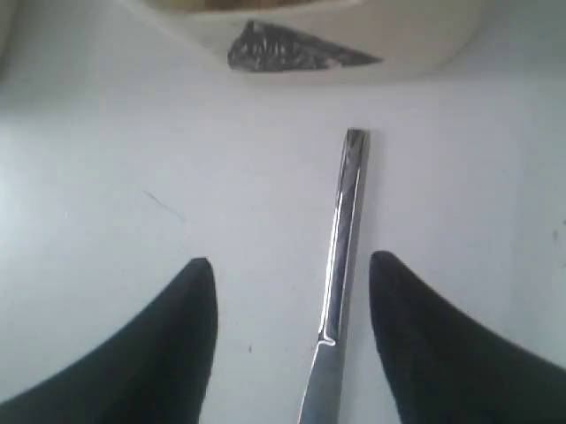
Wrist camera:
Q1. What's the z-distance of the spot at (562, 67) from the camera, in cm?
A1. 22.0 cm.

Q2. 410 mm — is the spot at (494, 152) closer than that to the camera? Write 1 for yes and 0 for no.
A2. 1

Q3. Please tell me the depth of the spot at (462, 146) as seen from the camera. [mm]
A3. 224 mm.

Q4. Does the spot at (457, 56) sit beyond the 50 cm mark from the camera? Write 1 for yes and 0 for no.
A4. 0

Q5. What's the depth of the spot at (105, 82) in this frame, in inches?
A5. 12.1 in.

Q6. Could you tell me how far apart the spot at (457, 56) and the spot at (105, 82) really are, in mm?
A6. 229 mm.

